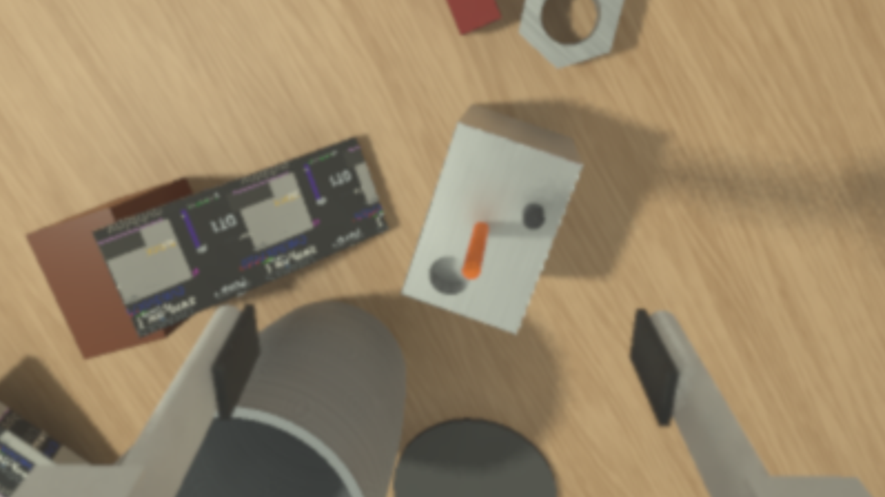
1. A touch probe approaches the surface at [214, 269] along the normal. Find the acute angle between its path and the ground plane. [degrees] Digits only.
55
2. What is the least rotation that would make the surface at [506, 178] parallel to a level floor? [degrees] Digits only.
0
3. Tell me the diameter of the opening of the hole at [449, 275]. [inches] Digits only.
0.6
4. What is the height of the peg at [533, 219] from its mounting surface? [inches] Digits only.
0.3
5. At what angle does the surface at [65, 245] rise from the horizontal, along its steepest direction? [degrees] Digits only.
0
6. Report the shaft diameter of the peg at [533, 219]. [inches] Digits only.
0.3
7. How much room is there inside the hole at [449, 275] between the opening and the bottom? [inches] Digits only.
0.5
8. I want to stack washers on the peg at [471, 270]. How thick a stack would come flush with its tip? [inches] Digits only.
1.8
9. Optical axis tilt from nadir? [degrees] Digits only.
20
